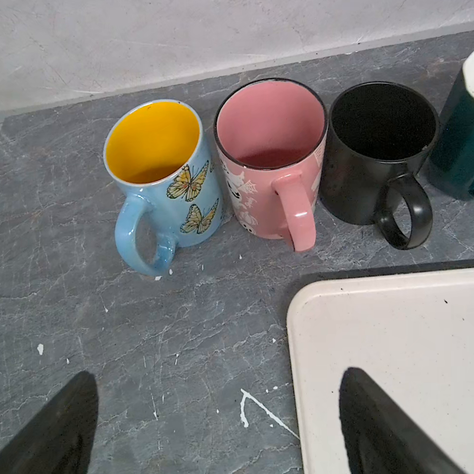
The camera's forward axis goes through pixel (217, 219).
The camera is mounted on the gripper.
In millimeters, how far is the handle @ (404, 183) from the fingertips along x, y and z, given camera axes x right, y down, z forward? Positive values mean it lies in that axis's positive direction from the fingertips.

(141, -68, 152)

